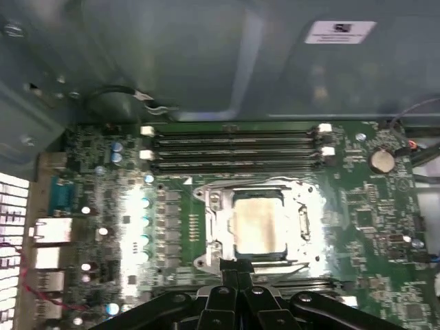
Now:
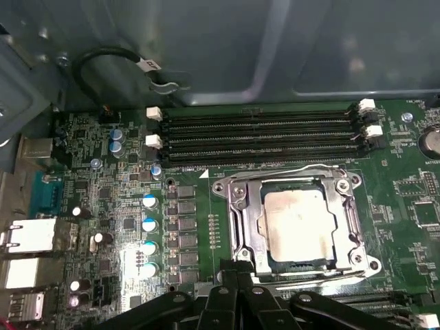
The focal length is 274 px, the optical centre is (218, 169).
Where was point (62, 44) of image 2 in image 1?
[74, 83]
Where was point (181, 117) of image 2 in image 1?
[171, 133]
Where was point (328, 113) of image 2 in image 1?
[294, 132]
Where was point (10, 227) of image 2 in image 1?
[36, 224]
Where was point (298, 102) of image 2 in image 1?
[270, 121]
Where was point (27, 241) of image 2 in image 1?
[50, 234]
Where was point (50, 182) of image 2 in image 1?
[64, 185]
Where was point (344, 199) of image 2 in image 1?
[300, 205]
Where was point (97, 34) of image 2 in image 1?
[102, 78]
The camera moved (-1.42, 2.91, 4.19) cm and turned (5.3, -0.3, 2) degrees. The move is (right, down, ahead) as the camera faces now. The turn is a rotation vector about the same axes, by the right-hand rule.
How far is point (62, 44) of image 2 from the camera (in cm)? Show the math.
In image 1: (74, 83)
Lens distortion: small
With the camera's turn undone = (74, 83) rotated by (-5.3, 0.3, -2) degrees = (77, 115)
Parallax in y = 115 - 44 = 71 px
Pixels from centre = 115 - 169 = -54 px
Depth = (focal length * move down - pixels from centre * move ahead) / parallax = (274 * 2.91 - (-54) * 4.19) / 71 = (797.34 - (-226.26)) / 71 = 1023.6 / 71 = 14.4 cm
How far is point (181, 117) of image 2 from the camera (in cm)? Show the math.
In image 1: (171, 133)
Lens distortion: small
With the camera's turn undone = (171, 133) rotated by (-5.3, 0.3, -2) degrees = (172, 160)
Parallax in y = 160 - 117 = 43 px
Pixels from centre = 160 - 169 = -9 px
Depth = (focal length * move down - pixels from centre * move ahead) / parallax = (274 * 2.91 - (-9) * 4.19) / 43 = (797.34 - (-37.71)) / 43 = 835.05 / 43 = 19.4 cm
